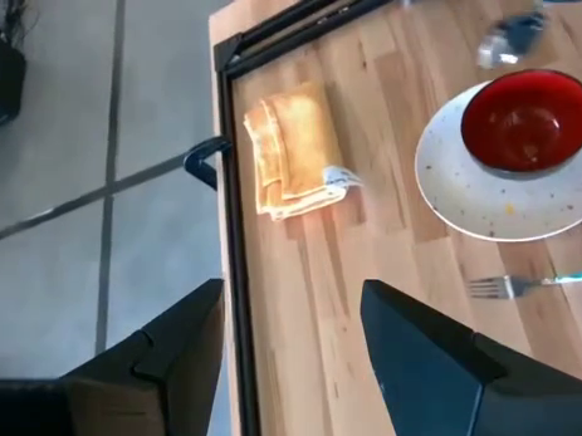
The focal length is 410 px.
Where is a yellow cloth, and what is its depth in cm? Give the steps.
Location: (288, 123)
Endpoints: (256, 160), (337, 139)
Apparent span = sqrt((337 - 256)^2 + (160 - 139)^2) = 84 px
Actual span: about 12.7 cm
Distance from the camera = focal length * actual span / apparent span = 410 * 12.7 / 84 = 62.0 cm
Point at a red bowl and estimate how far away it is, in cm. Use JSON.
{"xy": [531, 113], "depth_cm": 43.7}
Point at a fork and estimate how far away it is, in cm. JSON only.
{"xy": [508, 287], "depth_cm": 42.9}
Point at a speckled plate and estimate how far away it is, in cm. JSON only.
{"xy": [500, 209], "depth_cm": 45.5}
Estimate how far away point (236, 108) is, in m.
0.71
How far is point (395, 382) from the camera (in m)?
0.09
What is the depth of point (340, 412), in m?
0.48
